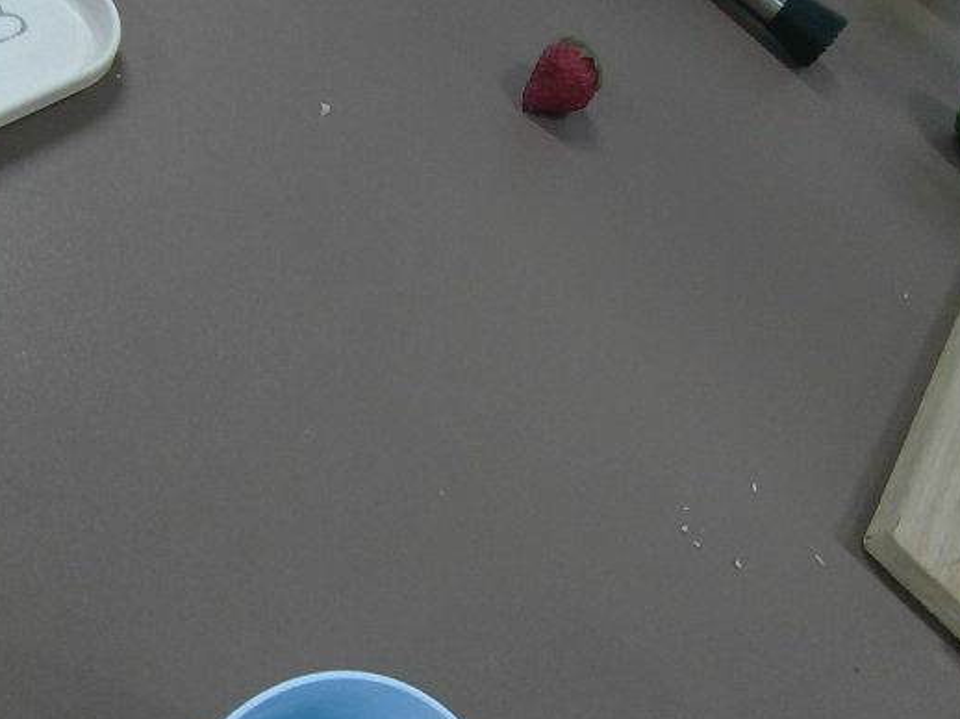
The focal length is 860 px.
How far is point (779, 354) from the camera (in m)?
0.396
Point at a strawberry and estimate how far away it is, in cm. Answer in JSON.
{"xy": [568, 75], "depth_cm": 39.1}
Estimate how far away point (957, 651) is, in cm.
35.9
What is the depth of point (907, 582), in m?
0.357
